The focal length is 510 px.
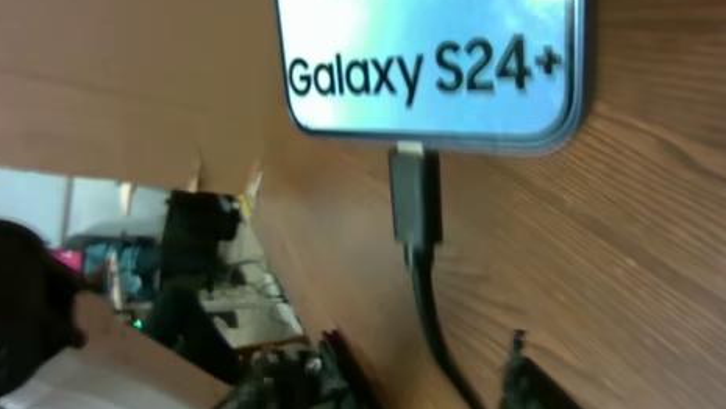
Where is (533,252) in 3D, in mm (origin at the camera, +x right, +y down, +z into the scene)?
(131, 37, 381)

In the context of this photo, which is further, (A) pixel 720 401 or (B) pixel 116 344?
(B) pixel 116 344

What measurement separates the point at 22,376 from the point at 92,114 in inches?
23.22

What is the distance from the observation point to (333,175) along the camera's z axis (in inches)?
27.27

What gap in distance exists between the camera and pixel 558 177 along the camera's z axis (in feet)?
1.201

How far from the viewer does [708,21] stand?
279mm

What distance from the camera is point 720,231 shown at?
10.47 inches

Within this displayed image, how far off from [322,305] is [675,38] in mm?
518

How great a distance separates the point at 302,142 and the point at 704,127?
60.4 cm

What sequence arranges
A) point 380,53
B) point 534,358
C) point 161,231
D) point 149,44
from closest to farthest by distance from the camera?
point 380,53, point 534,358, point 149,44, point 161,231

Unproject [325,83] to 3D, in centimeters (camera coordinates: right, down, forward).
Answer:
(-0.8, -2.6, 10.9)

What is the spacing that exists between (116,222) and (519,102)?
379.9cm

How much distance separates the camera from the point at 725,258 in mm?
263

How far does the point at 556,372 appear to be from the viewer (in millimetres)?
354

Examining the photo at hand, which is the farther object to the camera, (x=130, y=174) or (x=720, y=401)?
(x=130, y=174)

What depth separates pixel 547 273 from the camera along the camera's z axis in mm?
368

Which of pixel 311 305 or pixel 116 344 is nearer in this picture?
pixel 116 344

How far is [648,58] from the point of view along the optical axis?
1.020 ft

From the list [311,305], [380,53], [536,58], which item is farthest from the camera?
[311,305]

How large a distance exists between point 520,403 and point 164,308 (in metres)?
2.054

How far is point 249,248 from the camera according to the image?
3.469 metres

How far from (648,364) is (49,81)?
0.807m

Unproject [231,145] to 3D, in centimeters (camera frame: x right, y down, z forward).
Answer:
(-22.6, -10.3, 90.7)
